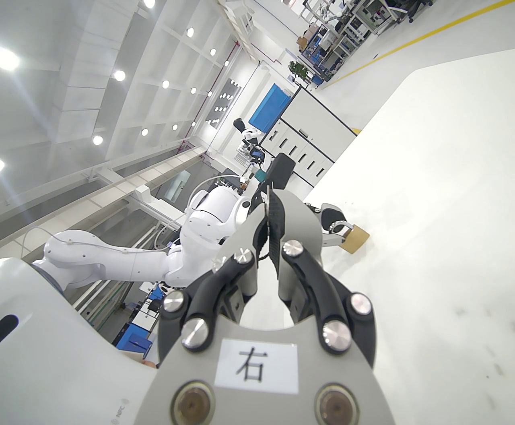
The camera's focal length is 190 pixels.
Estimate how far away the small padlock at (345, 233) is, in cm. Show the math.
True size ≈ 6.2 cm
Edge pixels: (332, 223), (361, 245)
Size in the image = √((361 − 332)² + (245 − 223)²) = 36 px
Distance from the camera = focal length × true size / size in the image = 190 × 6.2 / 36 = 32.7 cm
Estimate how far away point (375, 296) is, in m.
0.242
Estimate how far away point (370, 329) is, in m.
0.069
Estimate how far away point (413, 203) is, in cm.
26.8
